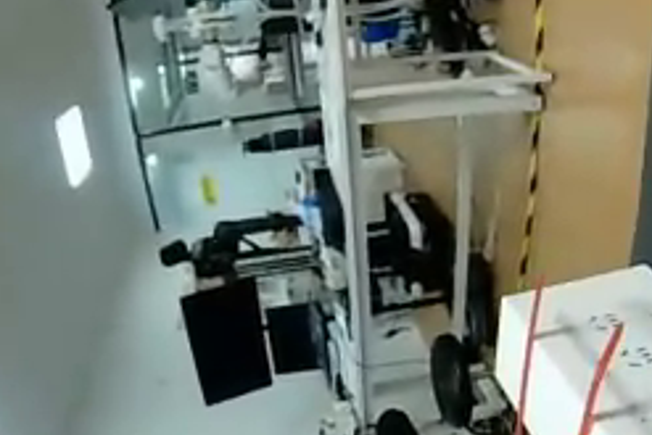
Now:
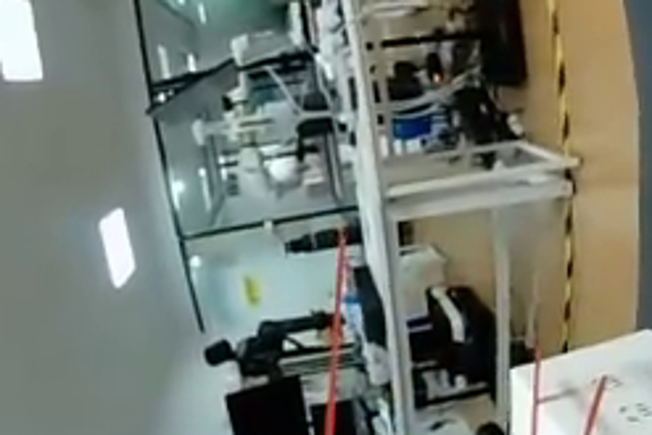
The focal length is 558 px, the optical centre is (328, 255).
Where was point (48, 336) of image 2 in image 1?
[4, 239]
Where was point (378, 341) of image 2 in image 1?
[337, 245]
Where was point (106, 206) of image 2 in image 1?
[62, 105]
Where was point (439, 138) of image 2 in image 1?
[405, 43]
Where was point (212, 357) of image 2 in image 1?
[167, 257]
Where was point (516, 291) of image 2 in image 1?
[476, 201]
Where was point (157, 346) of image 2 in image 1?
[111, 247]
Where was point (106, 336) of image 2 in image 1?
[62, 236]
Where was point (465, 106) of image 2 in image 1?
[435, 13]
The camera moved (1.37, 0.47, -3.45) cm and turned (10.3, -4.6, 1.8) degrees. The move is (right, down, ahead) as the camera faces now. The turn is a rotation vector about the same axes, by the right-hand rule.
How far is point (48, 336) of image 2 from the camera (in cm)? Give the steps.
In image 1: (4, 239)
Lens distortion: too large to triangulate
Estimated depth ~ 312.0 cm
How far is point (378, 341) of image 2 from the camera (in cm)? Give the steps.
In image 1: (337, 245)
Lens distortion: small
Corrected for the turn = (337, 245) rotated by (-10.3, 4.6, -1.8) degrees = (384, 345)
Disparity in x = 384 - 378 = 6 px, too small to triangulate
Estimated depth ~ 199.5 cm
